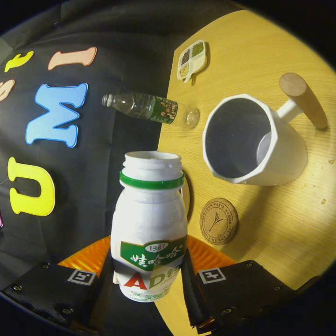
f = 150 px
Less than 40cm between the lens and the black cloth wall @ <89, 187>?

no

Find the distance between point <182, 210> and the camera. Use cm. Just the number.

9.8

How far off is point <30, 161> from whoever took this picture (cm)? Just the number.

48.3

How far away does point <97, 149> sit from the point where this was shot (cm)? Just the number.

58.4

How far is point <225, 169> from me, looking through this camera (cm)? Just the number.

12.7

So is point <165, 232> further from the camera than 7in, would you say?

no

